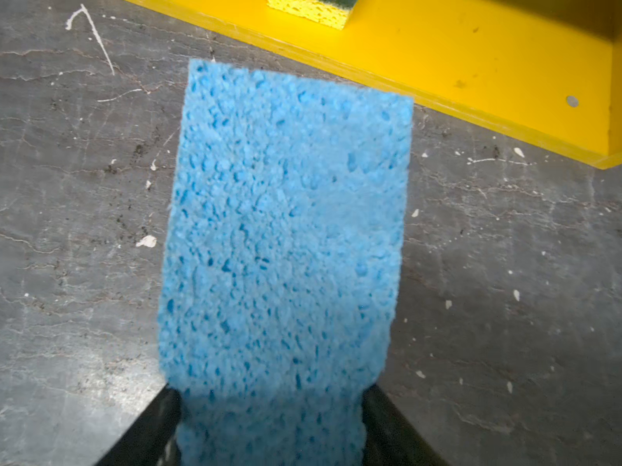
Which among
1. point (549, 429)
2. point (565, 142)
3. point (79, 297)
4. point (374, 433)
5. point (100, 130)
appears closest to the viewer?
point (374, 433)

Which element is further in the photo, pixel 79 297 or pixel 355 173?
pixel 79 297

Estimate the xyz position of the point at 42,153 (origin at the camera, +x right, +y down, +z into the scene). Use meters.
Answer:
(-0.190, -0.053, 0.158)

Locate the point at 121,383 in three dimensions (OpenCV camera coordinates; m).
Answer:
(-0.114, 0.085, 0.142)

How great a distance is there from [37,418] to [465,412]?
0.850 feet

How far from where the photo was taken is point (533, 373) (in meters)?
0.196

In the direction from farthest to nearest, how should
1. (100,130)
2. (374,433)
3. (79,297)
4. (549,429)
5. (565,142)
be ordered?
(565,142)
(549,429)
(100,130)
(79,297)
(374,433)

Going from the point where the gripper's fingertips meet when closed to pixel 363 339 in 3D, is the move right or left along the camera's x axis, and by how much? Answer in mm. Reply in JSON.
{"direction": "right", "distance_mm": 31}

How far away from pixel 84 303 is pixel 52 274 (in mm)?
28

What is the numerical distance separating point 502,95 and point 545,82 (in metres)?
0.040

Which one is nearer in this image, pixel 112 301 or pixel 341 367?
pixel 341 367

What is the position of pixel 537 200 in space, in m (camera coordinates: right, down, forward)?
(0.168, -0.023, 0.227)

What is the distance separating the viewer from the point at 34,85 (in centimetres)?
16.7

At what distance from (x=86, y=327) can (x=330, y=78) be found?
0.242 metres

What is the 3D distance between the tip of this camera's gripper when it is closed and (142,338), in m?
0.107

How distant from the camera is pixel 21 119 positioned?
6.30 inches

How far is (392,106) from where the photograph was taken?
0.303 ft

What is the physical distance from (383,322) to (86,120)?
23.0 cm

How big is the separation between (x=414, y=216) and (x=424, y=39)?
13.5cm

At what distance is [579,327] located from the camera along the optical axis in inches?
8.27

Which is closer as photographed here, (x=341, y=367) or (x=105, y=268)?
(x=341, y=367)

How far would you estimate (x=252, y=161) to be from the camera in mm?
81

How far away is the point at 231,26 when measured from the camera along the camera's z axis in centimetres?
19.8

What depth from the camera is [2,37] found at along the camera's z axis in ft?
0.556

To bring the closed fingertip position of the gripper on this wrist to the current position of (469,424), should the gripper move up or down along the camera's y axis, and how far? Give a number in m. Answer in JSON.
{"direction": "down", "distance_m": 0.062}

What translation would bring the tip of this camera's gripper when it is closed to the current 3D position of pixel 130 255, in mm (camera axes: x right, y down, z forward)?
(-104, -37, 64)

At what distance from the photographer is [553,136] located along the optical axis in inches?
8.98
